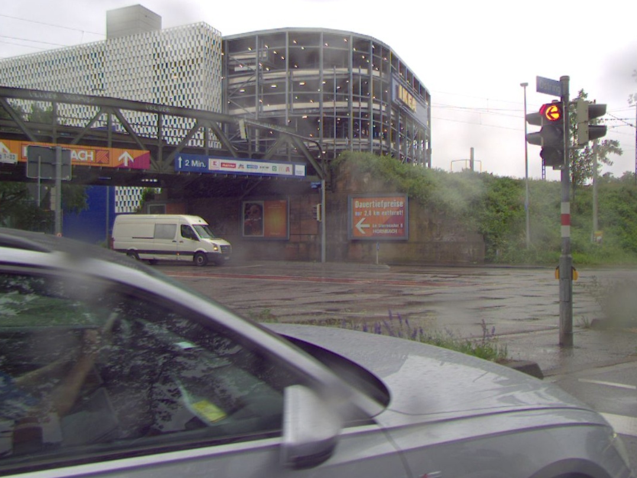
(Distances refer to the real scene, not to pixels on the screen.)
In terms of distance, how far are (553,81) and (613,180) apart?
180 ft

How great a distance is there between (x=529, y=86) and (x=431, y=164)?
120 ft

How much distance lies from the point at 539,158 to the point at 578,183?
40.7 metres

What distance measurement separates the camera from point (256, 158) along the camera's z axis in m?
36.5

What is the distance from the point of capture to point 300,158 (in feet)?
125

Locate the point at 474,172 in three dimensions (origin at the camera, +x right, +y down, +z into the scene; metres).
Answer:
(11.92, -4.95, 45.51)

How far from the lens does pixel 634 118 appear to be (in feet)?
194

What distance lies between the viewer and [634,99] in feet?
181

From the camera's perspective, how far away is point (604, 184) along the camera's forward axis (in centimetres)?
5457

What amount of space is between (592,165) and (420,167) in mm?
10712

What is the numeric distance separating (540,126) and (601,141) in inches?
1568

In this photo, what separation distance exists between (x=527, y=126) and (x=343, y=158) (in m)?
31.1

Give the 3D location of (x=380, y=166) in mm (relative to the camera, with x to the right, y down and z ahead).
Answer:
(3951, -4522, 37884)

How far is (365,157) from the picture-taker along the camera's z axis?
126 ft

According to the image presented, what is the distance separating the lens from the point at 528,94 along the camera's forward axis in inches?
315

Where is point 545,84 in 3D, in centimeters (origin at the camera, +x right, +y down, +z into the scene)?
(298, -196, 777)

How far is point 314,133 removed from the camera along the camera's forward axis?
257ft

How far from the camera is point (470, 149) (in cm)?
4643
